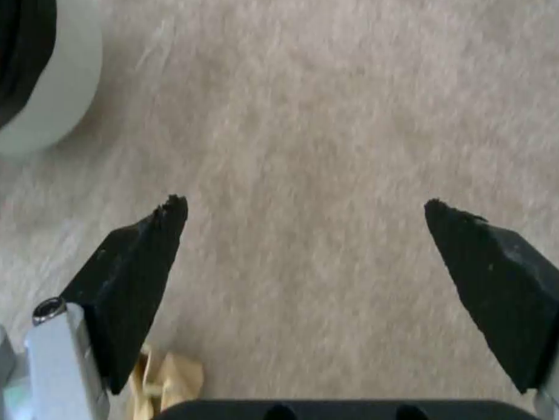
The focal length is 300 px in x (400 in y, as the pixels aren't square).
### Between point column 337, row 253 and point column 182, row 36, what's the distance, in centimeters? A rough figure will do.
35 centimeters

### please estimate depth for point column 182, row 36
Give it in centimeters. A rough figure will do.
46 centimeters

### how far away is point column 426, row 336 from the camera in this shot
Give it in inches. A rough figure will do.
11 inches

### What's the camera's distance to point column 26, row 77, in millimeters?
201 millimeters

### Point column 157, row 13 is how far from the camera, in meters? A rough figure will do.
0.48 meters

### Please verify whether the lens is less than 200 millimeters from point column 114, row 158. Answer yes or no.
no

